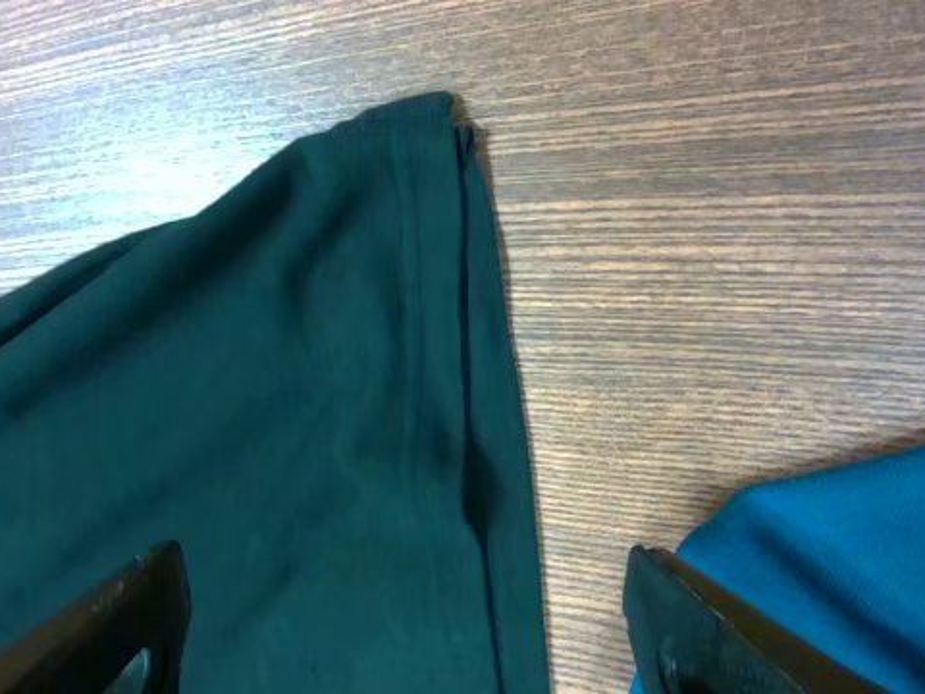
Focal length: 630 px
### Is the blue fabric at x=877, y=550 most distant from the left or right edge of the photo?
left

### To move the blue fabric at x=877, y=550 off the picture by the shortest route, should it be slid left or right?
right

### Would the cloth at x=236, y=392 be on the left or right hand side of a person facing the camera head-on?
right

